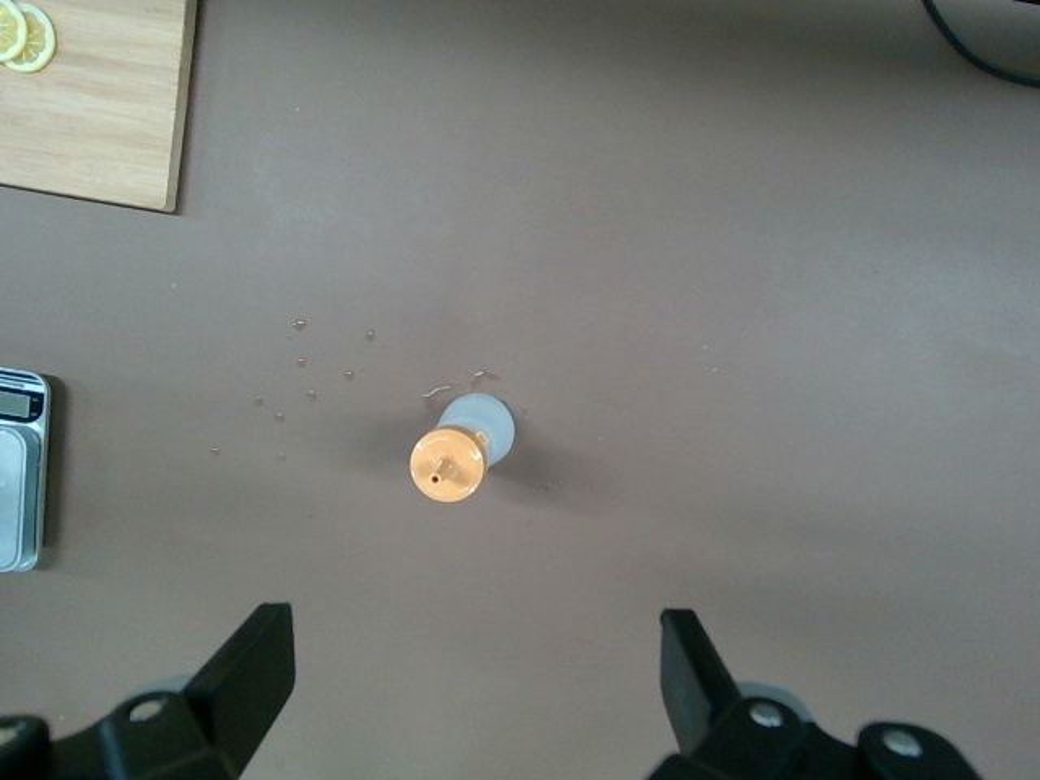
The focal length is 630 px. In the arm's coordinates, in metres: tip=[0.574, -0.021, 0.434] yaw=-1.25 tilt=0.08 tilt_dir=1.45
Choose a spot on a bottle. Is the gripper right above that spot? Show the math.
Bottle: at (462, 447)
Going straight down, the gripper lands at: (543, 417)
Offset right in the picture ≈ -0.051 m
Offset up in the picture ≈ -0.002 m
Picture right, in the arm's axes = (cos(yaw), sin(yaw)) = (cos(-1.25), sin(-1.25)) = (0.315, -0.949)
Picture up, in the arm's axes = (-sin(yaw), cos(yaw)) = (0.949, 0.315)
Move = offset right * picture right + offset up * picture up = -0.051 * (0.315, -0.949) + (-0.002) * (0.949, 0.315) = (-0.018, 0.048) m
Goal = tip + move = (0.574, -0.021) + (-0.018, 0.048) = (0.556, 0.027) m
Distance to move = sqrt((-0.018)^2 + 0.048^2) = 0.051 m
Lined up (within 0.02 m)? 0.051 >= 0.02, so no
